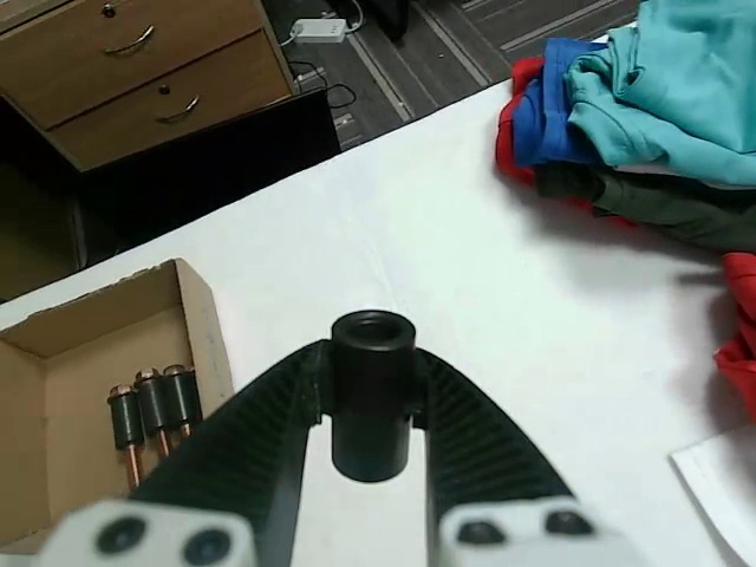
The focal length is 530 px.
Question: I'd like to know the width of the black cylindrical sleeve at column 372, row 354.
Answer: The black cylindrical sleeve at column 372, row 354: about 2 centimeters.

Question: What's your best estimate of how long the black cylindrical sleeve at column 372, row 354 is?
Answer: Around 4 centimeters long.

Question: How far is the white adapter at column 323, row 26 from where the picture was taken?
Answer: About 168 centimeters.

